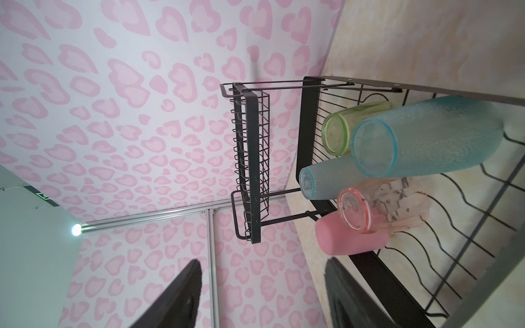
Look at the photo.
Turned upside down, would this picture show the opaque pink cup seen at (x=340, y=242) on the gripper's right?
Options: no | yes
no
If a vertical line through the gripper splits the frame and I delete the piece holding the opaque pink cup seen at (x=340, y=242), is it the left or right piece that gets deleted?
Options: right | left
right
